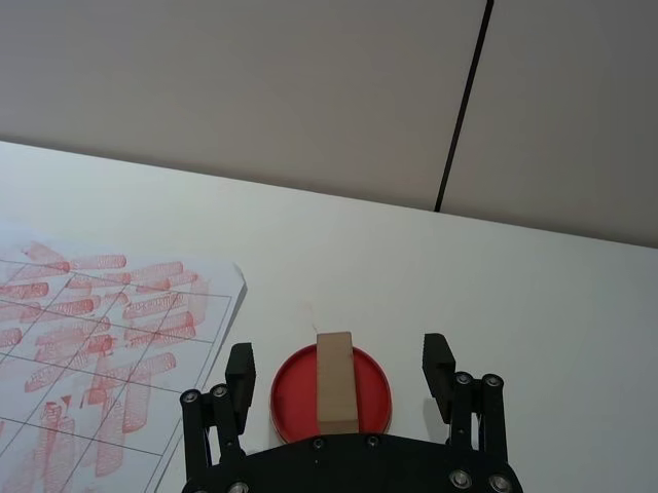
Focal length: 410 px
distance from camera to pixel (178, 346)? 25.1cm
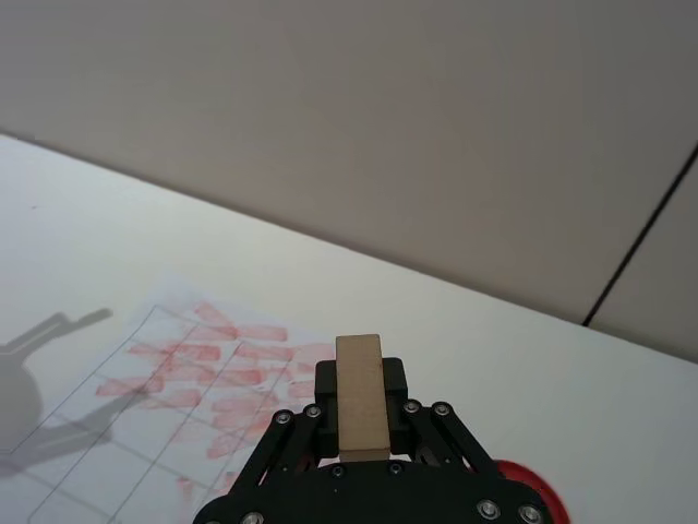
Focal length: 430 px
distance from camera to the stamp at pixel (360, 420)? 14.3cm
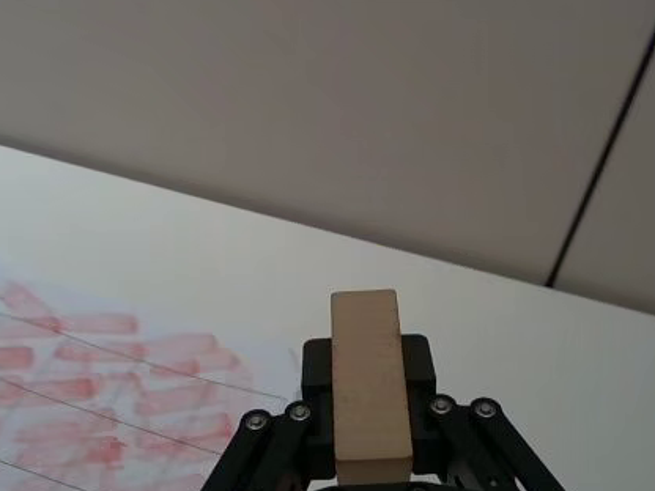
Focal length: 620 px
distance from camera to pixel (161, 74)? 40.0cm
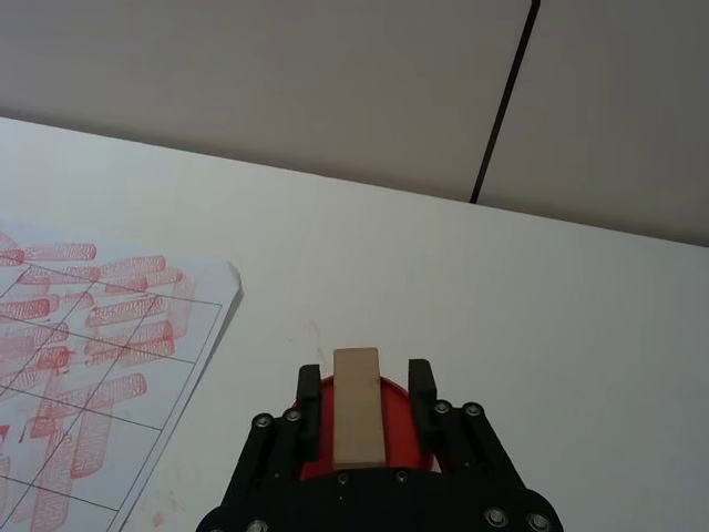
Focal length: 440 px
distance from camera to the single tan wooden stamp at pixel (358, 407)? 14.8cm
